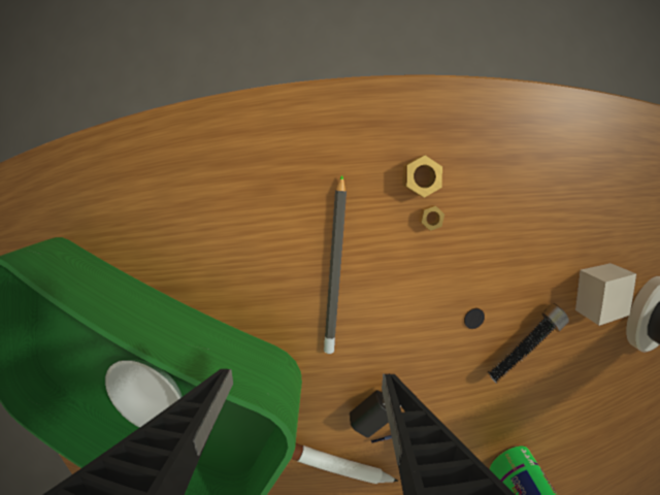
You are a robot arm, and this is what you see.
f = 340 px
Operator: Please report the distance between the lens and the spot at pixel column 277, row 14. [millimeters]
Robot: 1004 millimeters
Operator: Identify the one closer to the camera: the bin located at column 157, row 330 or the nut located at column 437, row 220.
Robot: the bin
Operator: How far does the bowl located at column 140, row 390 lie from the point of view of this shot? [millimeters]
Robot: 274 millimeters
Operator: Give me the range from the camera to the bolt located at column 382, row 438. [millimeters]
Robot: 288 millimeters
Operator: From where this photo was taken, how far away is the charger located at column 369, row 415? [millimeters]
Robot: 258 millimeters
